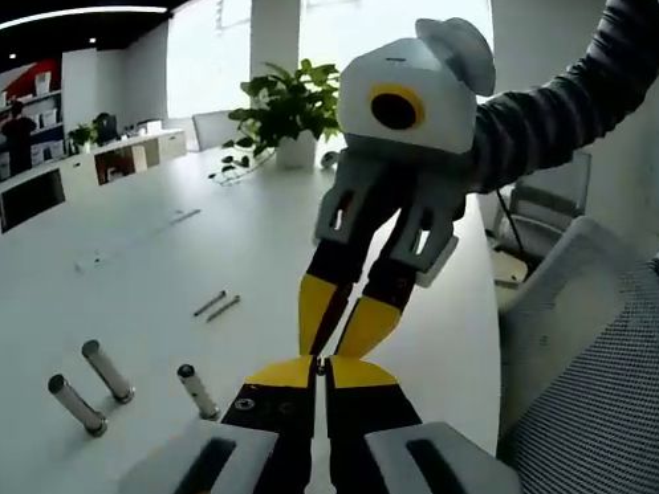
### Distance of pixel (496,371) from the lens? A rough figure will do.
23 cm

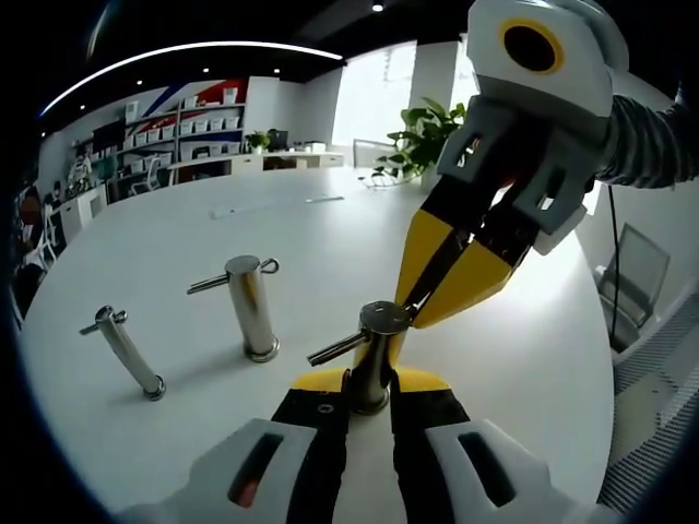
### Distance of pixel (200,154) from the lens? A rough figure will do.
341 cm

